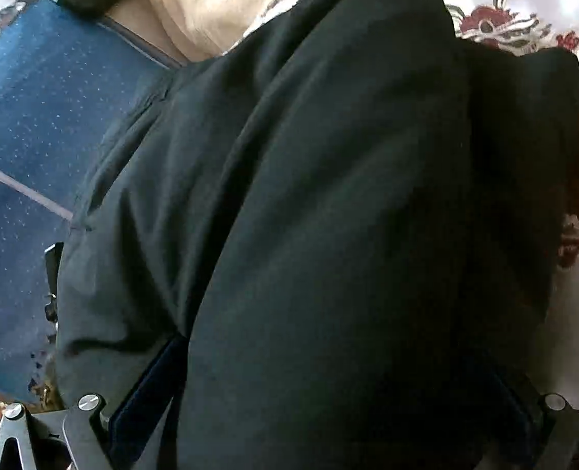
Operator: In this picture, how far from the camera is the surface at (139, 74) in m?
Robot: 1.105 metres
Operator: Calculate the distance from the surface at (114, 40) to the surface at (217, 23). Answer in m.
Robot: 0.499 metres
Operator: How far away does the surface at (170, 255) sit from the point where this was shot in m?
Robot: 0.120 metres
Operator: At what distance from the camera does the surface at (147, 8) appear in m?
Robot: 1.102 metres
Operator: Which is further off, the surface at (217, 23) or the surface at (571, 394)?
Robot: The surface at (217, 23)
Operator: Find the depth of the surface at (75, 164). Answer in m.
Robot: 0.939 metres
Operator: How far is the surface at (170, 255) from the surface at (75, 164) in m?
Robot: 1.135 metres
